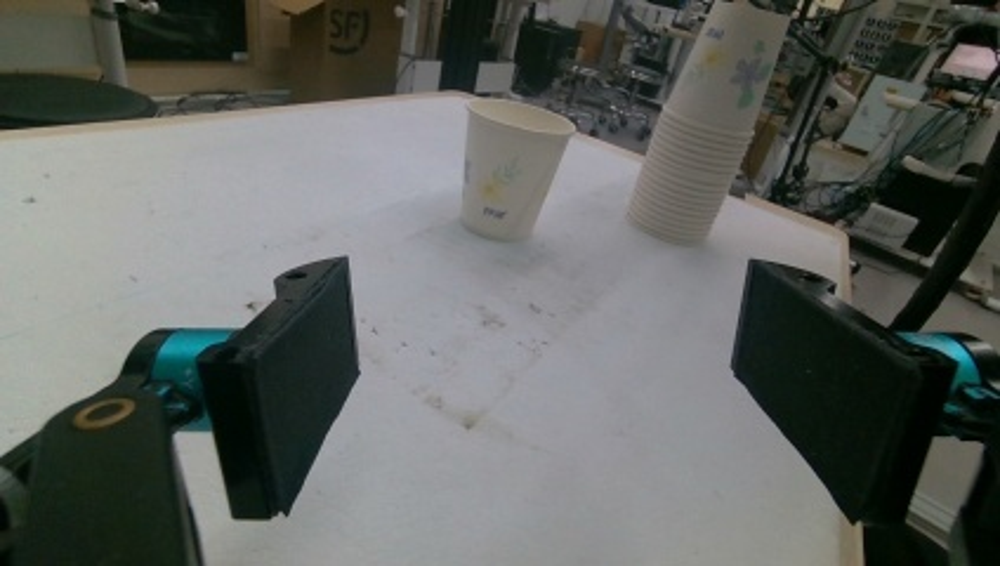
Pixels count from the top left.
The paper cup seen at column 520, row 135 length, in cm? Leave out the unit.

9.9

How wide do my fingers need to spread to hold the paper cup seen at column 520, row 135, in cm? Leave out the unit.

5.9

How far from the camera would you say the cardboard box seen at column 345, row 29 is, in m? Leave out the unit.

2.436

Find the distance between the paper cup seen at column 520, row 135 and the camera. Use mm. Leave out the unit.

310

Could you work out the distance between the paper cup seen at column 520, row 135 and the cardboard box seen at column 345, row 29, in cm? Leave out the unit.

251.9

